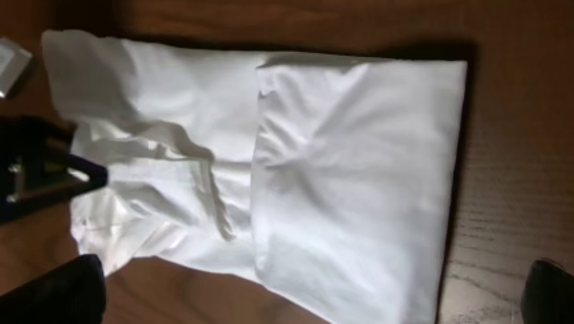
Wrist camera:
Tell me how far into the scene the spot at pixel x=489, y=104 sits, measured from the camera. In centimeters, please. ~23.7 cm
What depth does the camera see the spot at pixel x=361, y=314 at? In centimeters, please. ~29.6 cm
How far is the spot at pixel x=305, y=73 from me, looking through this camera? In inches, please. ~11.4 in
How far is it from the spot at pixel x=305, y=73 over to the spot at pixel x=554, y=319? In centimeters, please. ~23.0 cm
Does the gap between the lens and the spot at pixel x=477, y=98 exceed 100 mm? Yes
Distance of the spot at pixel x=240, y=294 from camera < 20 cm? No
